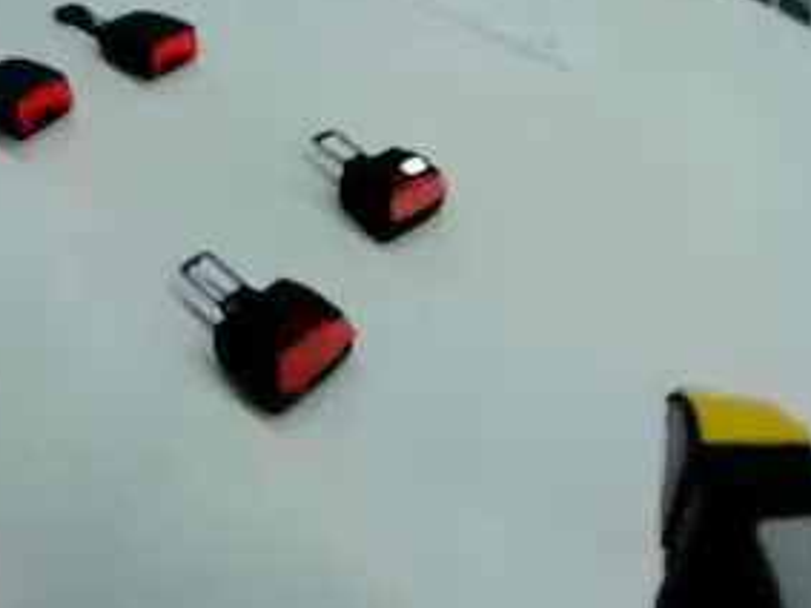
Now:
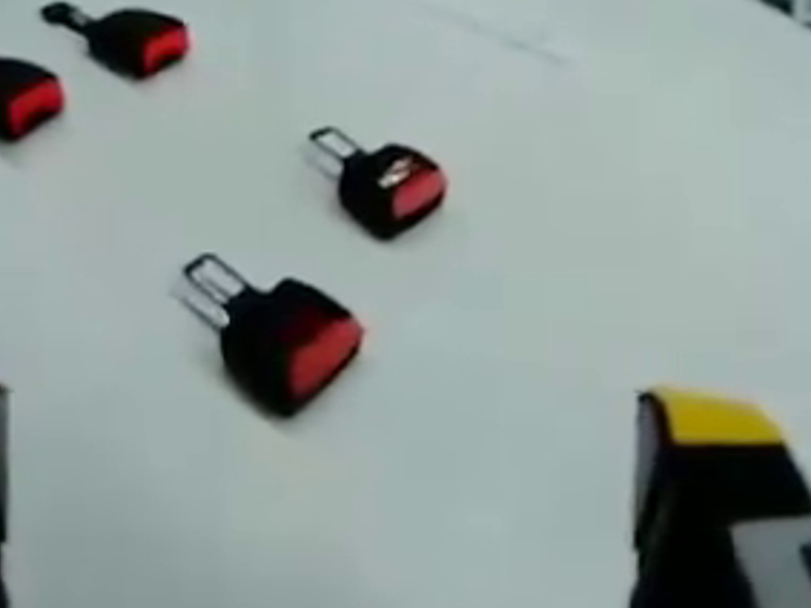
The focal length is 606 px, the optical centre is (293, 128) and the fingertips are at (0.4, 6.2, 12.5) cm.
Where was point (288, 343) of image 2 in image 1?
[280, 342]
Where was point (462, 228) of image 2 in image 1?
[462, 231]
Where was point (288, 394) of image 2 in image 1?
[278, 392]
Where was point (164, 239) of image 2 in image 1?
[162, 237]
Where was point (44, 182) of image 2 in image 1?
[50, 180]
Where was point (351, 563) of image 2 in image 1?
[339, 560]
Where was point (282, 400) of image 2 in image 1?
[272, 398]
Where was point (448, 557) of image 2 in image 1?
[443, 553]
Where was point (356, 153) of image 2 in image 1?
[358, 156]
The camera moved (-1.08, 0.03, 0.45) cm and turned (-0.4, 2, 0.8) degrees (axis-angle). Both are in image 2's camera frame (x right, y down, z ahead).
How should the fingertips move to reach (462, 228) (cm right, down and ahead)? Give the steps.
Match in image 1: (462, 231)
Lens distortion: small
Without the rotation = (462, 231) rotated by (0.4, -2, -0.8) degrees = (441, 224)
Disparity in x = 441 − 462 = -21 px
Pixels from centre = 441 − 293 = 148 px
Depth = (focal length × move right − pixels from centre × move ahead) ÷ disparity = (606 × (-1.08) − 148 × 0.45) ÷ (-21) = (-654.48 − 66.6) ÷ (-21) = -721.08 ÷ (-21) = 34.3 cm
Right of the camera ≈ 9.9 cm
Down from the camera ≈ 5.9 cm
Offset = (right, down, depth) − fingertips = (9.9, 5.9, 34.3) − (0.4, 6.2, 12.5) = (9.5, -0.3, 21.8) cm
Is that point where the fingertips would close? no
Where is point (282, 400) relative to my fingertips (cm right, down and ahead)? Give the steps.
Match in image 1: (272, 398)
Lens distortion: noticeable, but triangulation still works here
Without the rotation = (272, 398) rotated by (0.4, -2, -0.8) degrees = (255, 394)
Disparity in x = 255 − 282 = -27 px
Pixels from centre = 255 − 293 = -38 px
Depth = (focal length × move right − pixels from centre × move ahead) ÷ disparity = (606 × (-1.08) − (-38) × 0.45) ÷ (-27) = (-654.48 − (-17.1)) ÷ (-27) = -637.38 ÷ (-27) = 23.6 cm
Right of the camera ≈ -0.5 cm
Down from the camera ≈ 11.4 cm
Offset = (right, down, depth) − fingertips = (-0.5, 11.4, 23.6) − (0.4, 6.2, 12.5) = (-0.9, 5.2, 11.1) cm
Is that point where the fingertips would close? no
